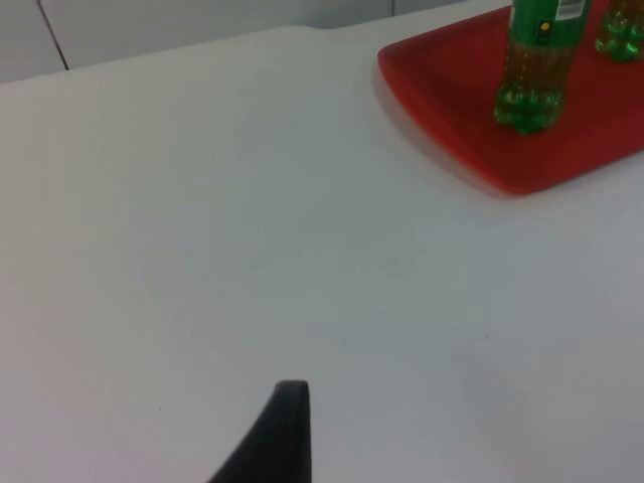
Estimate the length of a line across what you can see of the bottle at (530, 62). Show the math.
True size ≈ 5.2 cm
Edges: (507, 58), (568, 69)
Apparent size = √((568 - 507)² + (69 - 58)²) = 62 px
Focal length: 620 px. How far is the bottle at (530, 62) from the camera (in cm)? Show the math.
Distance = focal length × true size / apparent size = 620 × 5.2 / 62 = 52.0 cm
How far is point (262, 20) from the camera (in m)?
0.726
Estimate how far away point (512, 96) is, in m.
0.562
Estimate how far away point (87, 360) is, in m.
0.454
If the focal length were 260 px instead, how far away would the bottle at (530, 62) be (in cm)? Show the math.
Distance = focal length × true size / apparent size = 260 × 5.2 / 62 = 21.8 cm
